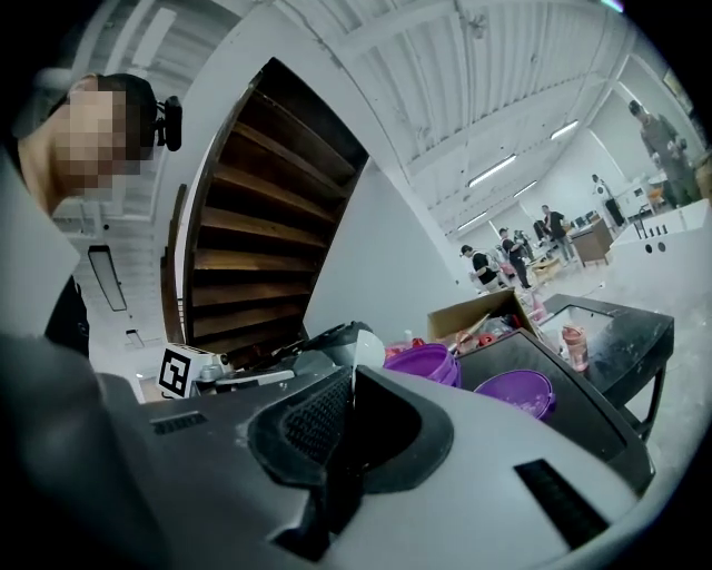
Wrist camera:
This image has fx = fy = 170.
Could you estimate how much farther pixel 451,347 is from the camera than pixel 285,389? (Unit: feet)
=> 2.2
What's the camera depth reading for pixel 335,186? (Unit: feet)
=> 4.9
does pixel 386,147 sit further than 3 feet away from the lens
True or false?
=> True.
